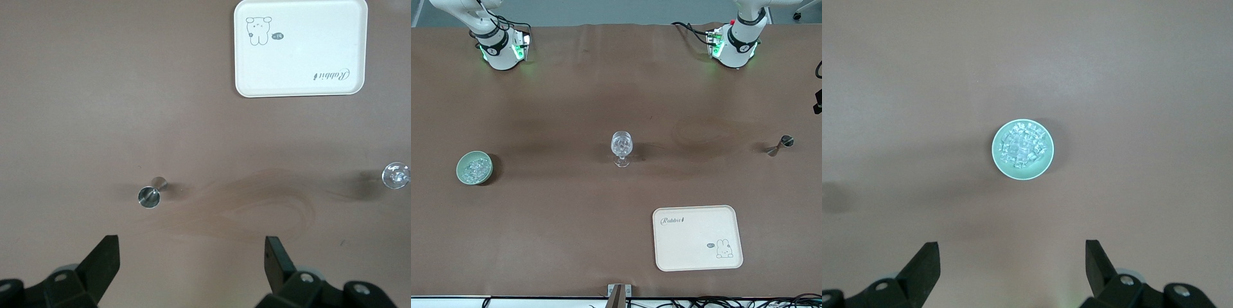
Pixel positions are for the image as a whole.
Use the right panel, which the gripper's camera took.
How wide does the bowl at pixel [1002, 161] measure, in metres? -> Close to 0.137m.
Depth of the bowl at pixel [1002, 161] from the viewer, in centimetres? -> About 56.7cm from the camera.
